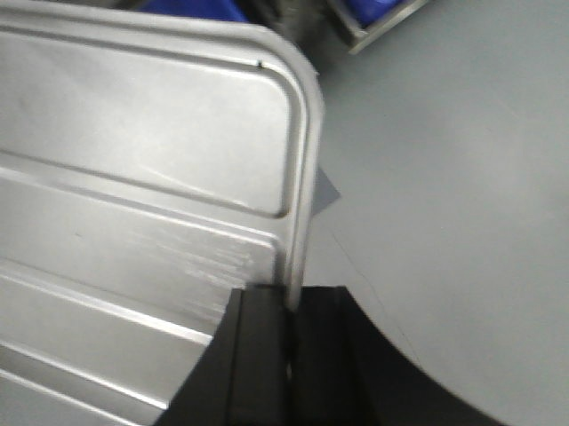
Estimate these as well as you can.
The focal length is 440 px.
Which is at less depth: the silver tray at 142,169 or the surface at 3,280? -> the silver tray at 142,169
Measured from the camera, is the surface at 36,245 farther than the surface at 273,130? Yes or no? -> yes
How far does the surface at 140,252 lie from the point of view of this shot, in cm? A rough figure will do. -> about 13 cm
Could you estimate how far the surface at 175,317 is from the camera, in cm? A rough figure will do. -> about 14 cm
